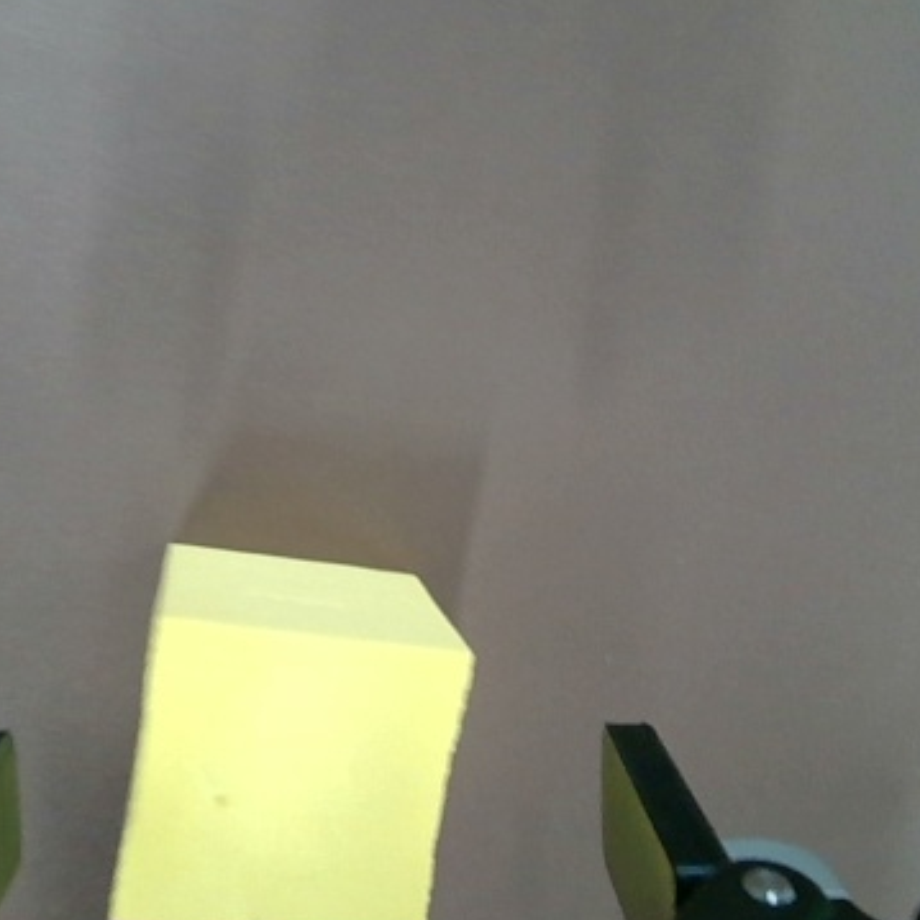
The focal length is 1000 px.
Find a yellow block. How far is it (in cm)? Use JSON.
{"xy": [308, 685], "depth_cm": 19.0}
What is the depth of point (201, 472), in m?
0.243
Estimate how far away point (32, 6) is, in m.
0.228
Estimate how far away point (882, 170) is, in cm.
26.6
